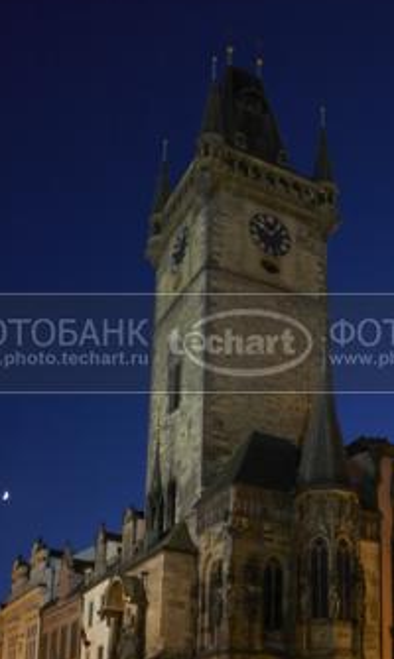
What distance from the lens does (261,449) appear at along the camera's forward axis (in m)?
41.1

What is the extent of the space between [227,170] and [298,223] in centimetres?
462

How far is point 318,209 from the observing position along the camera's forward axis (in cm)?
5162

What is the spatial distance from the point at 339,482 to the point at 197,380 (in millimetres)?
9721

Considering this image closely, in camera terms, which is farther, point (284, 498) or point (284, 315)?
point (284, 315)

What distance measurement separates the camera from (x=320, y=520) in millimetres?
36886

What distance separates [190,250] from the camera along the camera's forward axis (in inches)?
1954

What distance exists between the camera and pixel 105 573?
1936 inches

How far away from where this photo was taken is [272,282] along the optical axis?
48.2 m

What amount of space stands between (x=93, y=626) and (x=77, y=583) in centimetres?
668

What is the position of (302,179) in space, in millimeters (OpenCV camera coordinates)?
(5387, -7647, 51673)

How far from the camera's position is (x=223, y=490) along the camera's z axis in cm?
3857

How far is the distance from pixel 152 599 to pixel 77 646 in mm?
13501

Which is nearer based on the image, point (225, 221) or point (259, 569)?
point (259, 569)

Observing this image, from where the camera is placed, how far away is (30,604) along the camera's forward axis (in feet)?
209

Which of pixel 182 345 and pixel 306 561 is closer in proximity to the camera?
pixel 306 561

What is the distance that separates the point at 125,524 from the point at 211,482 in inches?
406

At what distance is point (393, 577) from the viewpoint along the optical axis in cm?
3947

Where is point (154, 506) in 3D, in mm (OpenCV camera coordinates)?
(-1953, 8203, 46926)

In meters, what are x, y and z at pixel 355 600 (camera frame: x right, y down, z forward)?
(5.73, 9.82, 36.30)

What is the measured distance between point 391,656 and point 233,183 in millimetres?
23102
